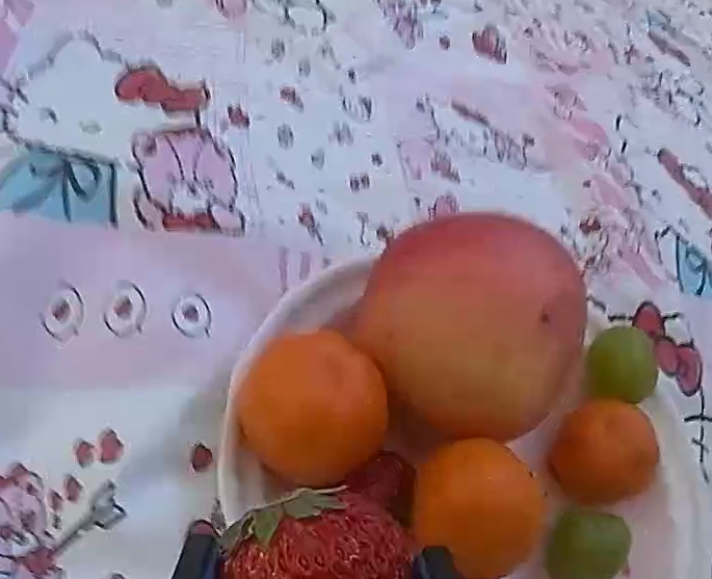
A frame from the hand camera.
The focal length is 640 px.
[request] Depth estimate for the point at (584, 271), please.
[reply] 0.296 m, roughly.
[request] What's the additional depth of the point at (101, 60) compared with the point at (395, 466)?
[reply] Something like 0.086 m.
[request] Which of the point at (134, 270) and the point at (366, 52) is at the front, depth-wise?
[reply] Should be the point at (134, 270).
